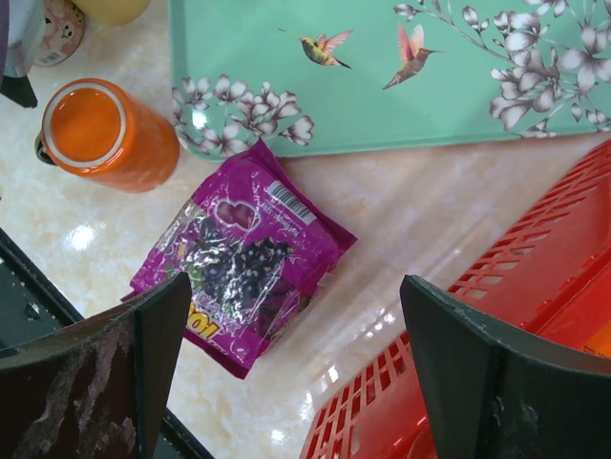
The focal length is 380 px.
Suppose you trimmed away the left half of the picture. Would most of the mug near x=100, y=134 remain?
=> no
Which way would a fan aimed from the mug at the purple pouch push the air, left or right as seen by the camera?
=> right
